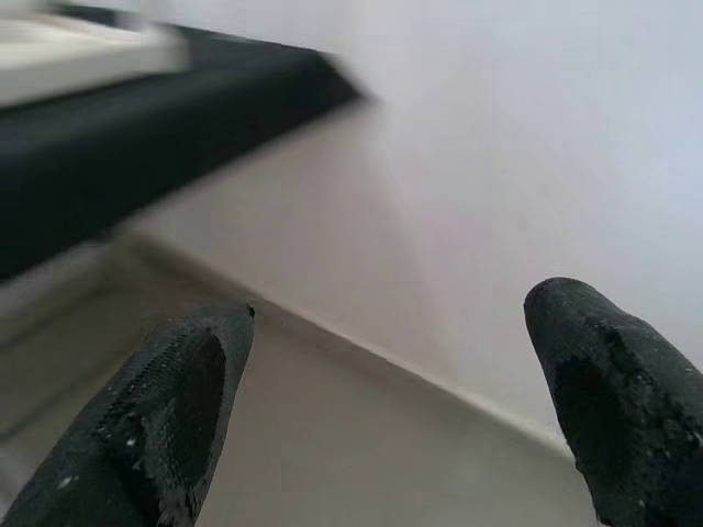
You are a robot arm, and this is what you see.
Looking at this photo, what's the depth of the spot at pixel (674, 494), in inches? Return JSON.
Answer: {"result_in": 2.3}
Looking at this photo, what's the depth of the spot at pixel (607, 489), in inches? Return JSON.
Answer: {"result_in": 2.7}
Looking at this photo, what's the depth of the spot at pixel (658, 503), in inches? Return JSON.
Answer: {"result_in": 2.4}
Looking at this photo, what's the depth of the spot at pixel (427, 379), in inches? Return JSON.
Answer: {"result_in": 36.0}
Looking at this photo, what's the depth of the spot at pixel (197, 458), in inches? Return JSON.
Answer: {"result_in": 2.8}
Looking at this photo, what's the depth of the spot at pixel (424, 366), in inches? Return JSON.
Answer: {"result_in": 35.7}
